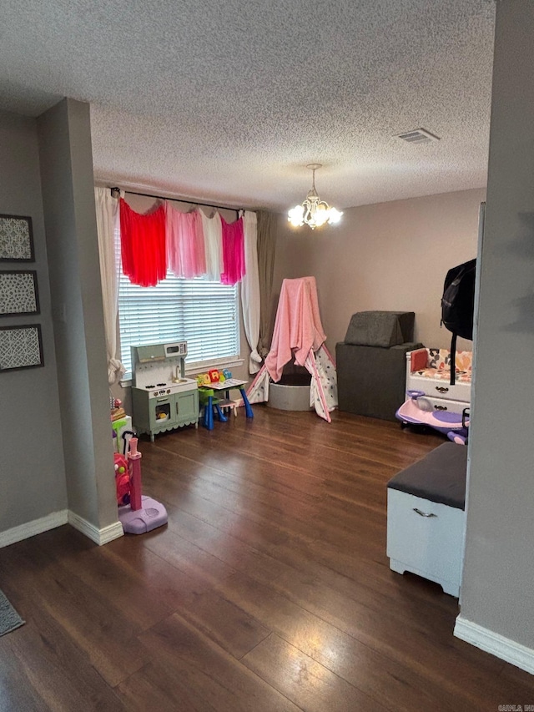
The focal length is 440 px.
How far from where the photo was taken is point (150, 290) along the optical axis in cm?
461

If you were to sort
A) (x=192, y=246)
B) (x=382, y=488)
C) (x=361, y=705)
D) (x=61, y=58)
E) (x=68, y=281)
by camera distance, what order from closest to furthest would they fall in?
(x=361, y=705), (x=61, y=58), (x=68, y=281), (x=382, y=488), (x=192, y=246)

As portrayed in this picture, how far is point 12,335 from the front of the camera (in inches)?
97.7

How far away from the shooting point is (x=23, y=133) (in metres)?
2.47

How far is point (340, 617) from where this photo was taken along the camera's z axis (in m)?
1.96

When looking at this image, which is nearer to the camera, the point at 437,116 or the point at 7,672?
the point at 7,672

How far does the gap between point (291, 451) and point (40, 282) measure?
2448 millimetres

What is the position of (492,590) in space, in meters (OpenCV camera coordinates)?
(0.88, 0.92, 1.72)

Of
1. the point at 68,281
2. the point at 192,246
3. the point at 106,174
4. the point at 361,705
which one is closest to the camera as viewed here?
the point at 361,705

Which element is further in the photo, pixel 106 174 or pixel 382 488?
pixel 106 174

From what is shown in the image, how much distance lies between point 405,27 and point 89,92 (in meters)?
1.50

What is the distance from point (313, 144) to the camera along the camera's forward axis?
3045mm

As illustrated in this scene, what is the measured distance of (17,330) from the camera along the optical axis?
250 cm

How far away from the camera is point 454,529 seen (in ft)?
6.65

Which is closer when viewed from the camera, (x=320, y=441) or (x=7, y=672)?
(x=7, y=672)

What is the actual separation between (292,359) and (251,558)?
383 cm

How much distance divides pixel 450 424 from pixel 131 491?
296 cm

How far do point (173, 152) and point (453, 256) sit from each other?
10.4 feet

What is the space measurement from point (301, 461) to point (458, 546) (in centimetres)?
181

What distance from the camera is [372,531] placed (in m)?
2.64

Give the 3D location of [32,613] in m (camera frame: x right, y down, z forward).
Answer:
(-1.07, 1.18, 2.02)

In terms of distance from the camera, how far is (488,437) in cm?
166

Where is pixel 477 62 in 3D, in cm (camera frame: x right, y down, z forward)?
(94, -131, 196)
